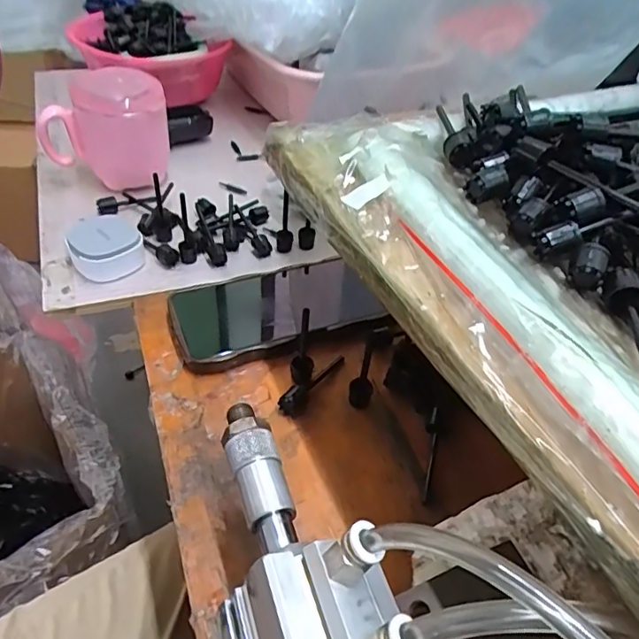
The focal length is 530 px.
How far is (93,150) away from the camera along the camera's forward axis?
51.0cm

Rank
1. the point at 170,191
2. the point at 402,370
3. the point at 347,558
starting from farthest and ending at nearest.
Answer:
the point at 170,191
the point at 402,370
the point at 347,558

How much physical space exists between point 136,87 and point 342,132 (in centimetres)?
24.6

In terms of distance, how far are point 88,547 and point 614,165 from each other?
570mm

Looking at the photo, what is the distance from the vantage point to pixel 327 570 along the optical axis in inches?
7.32

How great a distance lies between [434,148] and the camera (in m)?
0.294

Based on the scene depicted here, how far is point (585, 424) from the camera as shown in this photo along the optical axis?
164mm

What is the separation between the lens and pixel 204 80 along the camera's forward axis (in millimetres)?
621

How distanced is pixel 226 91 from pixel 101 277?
36.3cm

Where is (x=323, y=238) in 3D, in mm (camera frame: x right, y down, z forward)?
(4, -73, 477)

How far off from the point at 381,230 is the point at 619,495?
145 millimetres

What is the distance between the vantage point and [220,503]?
300mm

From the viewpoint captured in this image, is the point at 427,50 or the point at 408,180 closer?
the point at 408,180

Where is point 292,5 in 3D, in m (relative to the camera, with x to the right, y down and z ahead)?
(-0.027, -0.318, 0.540)

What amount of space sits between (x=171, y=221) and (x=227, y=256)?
0.208 feet

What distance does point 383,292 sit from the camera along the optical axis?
24.3 cm

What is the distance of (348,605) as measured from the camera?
18.0cm

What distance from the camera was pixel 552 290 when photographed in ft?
0.701

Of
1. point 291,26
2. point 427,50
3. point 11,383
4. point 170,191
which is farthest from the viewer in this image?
point 11,383

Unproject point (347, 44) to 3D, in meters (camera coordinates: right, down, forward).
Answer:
(0.027, -0.271, 0.525)

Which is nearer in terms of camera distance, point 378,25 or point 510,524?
point 510,524

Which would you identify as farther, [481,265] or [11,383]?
[11,383]

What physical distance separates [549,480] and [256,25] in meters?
0.553
